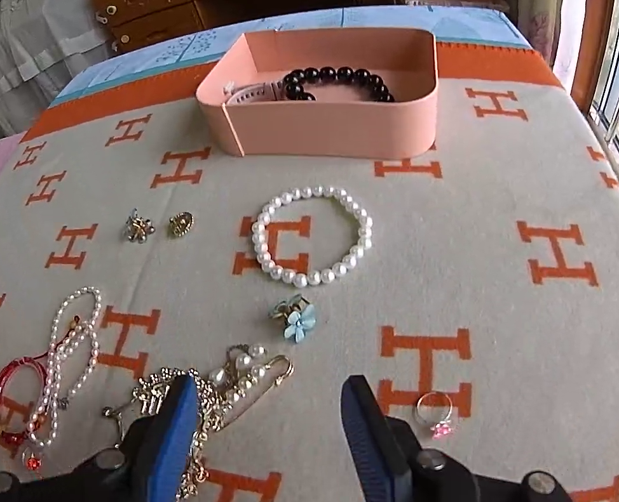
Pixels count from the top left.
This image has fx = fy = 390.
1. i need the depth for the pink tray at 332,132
25 centimetres.
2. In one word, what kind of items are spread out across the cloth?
Jewelry
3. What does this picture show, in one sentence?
A robot gripper is positioned over a cloth-covered surface with assorted jewelry and an open box on it.
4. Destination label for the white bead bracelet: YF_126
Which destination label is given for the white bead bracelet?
The destination label is YF_126.
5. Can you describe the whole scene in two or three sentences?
A light grey cloth with orange H shapes covers a surface, and beaded bracelets, rings, chains and other small ornaments are laid out on it. A pink open box at the back holds a black beaded bracelet and a pale strap-like item. Two dark gripper fingers, one with a blue side showing, reach in from the bottom edge.
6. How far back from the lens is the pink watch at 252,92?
32 centimetres.
